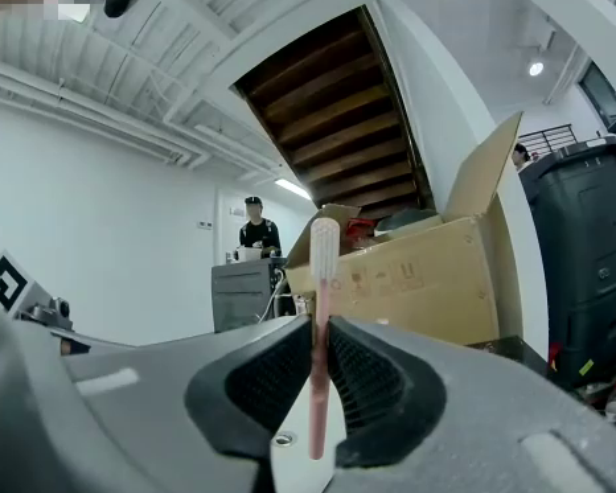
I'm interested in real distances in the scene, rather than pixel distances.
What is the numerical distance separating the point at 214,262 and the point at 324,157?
1899 millimetres

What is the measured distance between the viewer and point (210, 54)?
108.9cm

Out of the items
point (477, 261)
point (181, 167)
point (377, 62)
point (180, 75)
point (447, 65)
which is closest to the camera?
point (477, 261)

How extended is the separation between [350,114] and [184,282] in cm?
251.8

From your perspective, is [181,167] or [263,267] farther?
[181,167]

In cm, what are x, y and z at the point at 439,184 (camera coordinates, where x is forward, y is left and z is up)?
(140.1, -108.8, 49.5)

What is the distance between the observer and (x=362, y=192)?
83.91 inches

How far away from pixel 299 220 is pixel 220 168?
180.2 cm

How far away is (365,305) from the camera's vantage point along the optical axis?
458mm

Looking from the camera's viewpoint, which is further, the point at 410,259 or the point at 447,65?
the point at 447,65

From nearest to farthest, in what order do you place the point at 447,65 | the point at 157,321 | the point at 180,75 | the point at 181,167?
the point at 447,65 < the point at 180,75 < the point at 157,321 < the point at 181,167

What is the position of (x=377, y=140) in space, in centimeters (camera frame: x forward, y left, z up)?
(165.6, -65.4, 99.4)

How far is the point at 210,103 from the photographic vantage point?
4.759ft

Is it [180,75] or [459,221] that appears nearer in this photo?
[459,221]

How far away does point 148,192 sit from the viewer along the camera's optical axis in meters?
1.901

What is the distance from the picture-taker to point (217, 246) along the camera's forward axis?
258.9 centimetres

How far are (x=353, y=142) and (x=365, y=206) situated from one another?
0.787 m

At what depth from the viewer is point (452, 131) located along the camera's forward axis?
26.78 inches

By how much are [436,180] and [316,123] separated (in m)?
1.189

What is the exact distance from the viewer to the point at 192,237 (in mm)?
2316

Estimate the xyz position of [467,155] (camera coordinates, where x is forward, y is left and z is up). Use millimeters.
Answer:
(610, -640, 353)

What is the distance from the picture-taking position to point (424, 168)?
1.977 meters

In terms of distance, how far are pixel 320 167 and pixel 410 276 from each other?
185.5 centimetres
